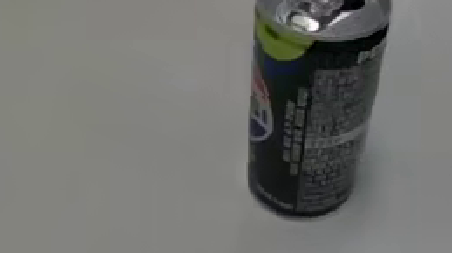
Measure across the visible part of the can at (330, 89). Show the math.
Physical size ≈ 5.1 cm
Edges: (251, 85), (376, 92)
Size in pixels = √((376 - 251)² + (92 - 85)²) = 125 px
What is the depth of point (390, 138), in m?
0.360
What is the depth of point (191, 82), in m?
0.379
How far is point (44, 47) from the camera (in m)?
0.391
